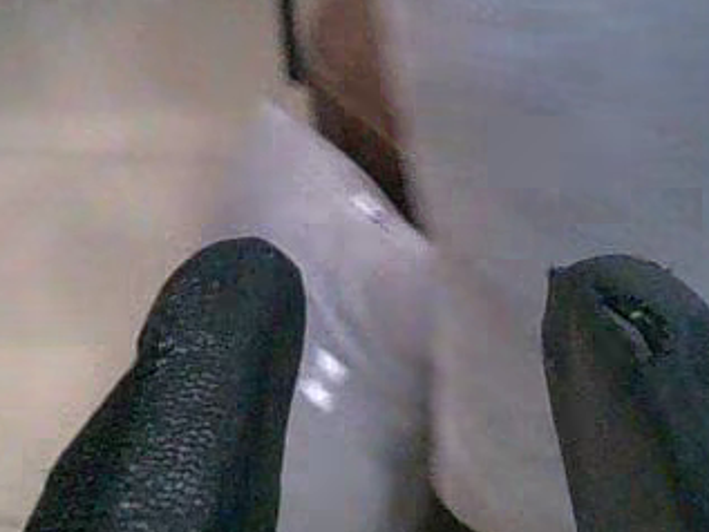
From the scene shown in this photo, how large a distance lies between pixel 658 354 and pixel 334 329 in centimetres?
41.1

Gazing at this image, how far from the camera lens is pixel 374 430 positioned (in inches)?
18.68

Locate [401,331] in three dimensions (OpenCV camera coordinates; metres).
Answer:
(0.025, 0.033, 0.466)

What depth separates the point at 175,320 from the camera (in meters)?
0.075

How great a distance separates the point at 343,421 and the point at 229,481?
16.63 inches

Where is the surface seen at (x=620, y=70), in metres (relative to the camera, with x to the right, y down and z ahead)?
(0.075, -0.055, 0.253)

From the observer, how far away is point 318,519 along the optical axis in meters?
0.501

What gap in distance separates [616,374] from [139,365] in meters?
0.039

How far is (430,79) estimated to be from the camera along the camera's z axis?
287 millimetres

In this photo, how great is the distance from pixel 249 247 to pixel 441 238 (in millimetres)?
231

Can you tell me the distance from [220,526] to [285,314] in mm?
26

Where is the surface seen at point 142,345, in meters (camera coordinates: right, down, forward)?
(-0.018, 0.007, 0.076)

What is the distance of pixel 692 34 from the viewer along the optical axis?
9.26 inches

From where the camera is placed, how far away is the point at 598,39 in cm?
25.1

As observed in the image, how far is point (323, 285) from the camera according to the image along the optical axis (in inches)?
19.27

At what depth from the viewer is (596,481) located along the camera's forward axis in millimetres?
82

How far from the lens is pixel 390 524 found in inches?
19.49
